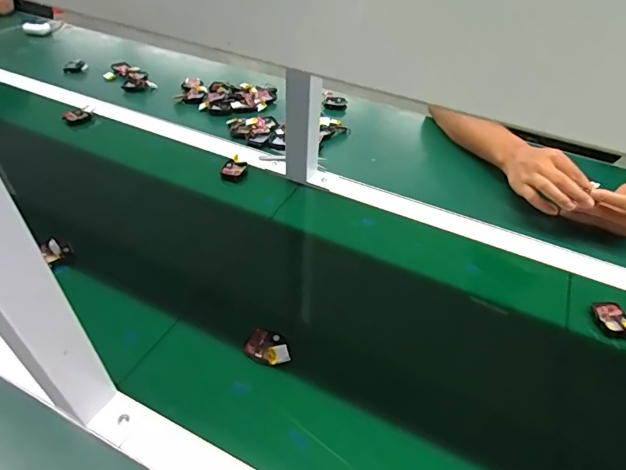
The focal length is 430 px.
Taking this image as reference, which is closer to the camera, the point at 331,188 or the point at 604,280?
the point at 604,280

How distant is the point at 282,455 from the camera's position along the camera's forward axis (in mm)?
400

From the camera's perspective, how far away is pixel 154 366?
45.9 cm

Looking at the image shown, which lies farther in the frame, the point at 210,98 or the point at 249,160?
the point at 210,98

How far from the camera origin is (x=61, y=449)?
1.252 ft

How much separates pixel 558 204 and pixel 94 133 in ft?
2.59

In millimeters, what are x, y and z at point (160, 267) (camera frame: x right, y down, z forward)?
(-316, 66, 899)

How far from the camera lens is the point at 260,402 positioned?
433mm

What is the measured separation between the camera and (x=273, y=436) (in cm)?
41.2

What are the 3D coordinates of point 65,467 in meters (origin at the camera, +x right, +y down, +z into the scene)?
(-0.212, 0.200, 0.373)

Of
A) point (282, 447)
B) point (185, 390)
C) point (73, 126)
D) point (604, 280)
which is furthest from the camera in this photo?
point (73, 126)

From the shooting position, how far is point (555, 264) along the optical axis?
0.57 metres

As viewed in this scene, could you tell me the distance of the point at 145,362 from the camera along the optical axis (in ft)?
1.51

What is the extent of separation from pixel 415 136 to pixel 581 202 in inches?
13.06

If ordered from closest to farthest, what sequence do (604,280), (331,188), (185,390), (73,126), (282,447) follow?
(282,447) < (185,390) < (604,280) < (331,188) < (73,126)

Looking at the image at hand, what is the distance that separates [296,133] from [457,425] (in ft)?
1.53

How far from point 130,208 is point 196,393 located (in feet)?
1.67

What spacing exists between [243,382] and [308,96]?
14.77 inches

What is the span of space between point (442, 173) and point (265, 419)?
0.52m

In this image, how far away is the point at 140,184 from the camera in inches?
31.78

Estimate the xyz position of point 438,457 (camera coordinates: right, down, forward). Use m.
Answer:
(0.111, 0.196, 0.377)

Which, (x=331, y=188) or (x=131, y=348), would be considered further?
(x=331, y=188)

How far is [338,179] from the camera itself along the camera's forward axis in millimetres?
696
